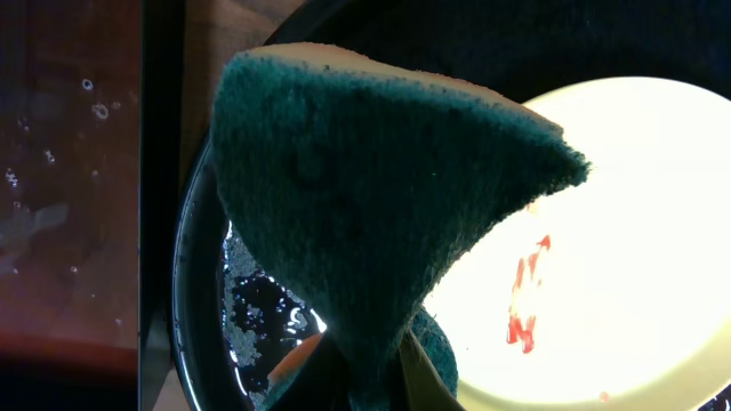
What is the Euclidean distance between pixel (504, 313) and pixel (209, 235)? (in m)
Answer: The direct distance between pixel (504, 313) and pixel (209, 235) works out to 0.151 m.
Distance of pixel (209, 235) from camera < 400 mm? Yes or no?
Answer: Yes
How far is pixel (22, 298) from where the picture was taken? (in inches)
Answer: Pixel (22, 298) has a depth from the camera of 7.3 in.
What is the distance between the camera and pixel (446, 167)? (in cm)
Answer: The z-distance from the camera to pixel (446, 167) is 6.7 cm.
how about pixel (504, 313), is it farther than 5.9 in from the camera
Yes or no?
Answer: Yes
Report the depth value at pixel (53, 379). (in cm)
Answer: The depth of pixel (53, 379) is 19.7 cm.
